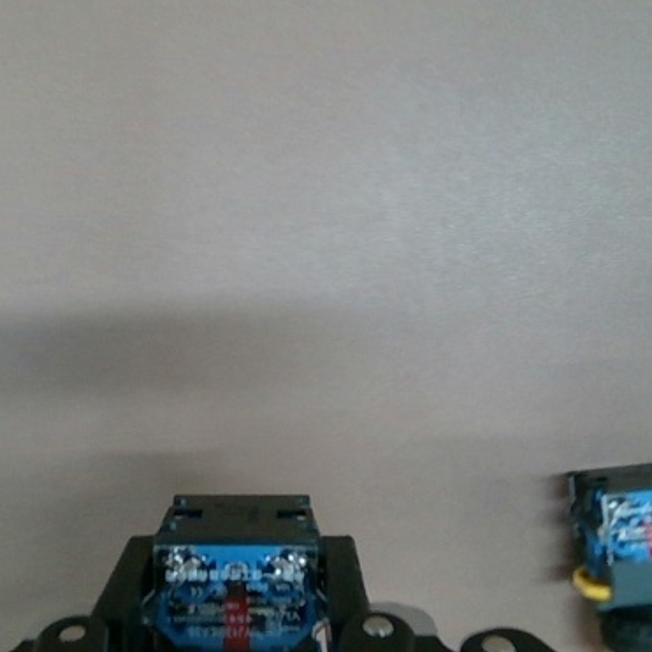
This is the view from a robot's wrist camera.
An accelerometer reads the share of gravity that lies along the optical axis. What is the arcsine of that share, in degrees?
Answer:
85
